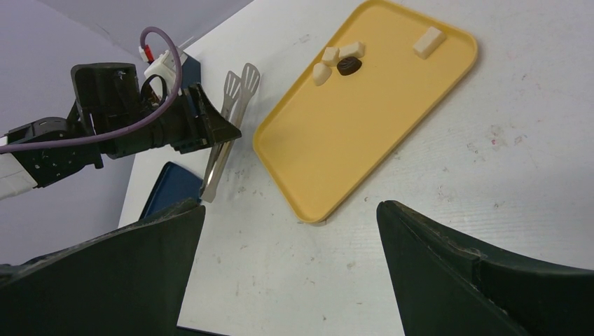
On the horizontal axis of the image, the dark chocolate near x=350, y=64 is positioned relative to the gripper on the right.
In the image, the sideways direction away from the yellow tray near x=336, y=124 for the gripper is left.
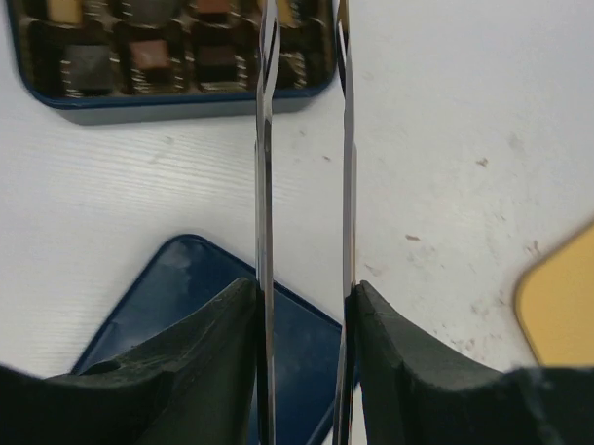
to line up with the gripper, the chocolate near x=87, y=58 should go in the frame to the right.
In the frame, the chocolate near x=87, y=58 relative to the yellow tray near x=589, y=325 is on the left.
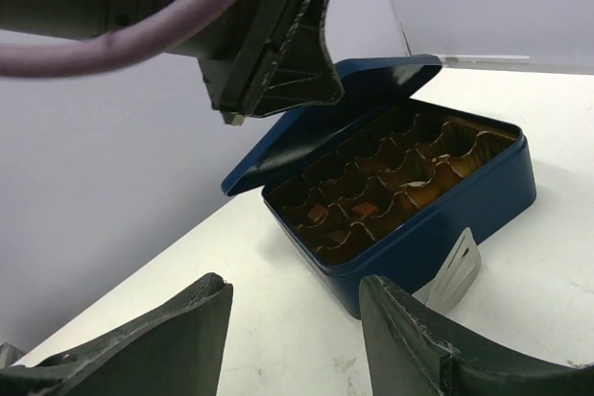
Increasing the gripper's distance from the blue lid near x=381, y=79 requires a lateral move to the left.
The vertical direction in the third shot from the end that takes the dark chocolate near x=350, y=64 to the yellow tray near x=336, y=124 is down.
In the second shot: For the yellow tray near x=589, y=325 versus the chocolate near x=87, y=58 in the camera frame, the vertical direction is down.
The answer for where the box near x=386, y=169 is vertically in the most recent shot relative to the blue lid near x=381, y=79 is down.
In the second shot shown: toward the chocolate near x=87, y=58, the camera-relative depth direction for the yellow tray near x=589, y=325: closer
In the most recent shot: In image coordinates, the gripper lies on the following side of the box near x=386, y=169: left.
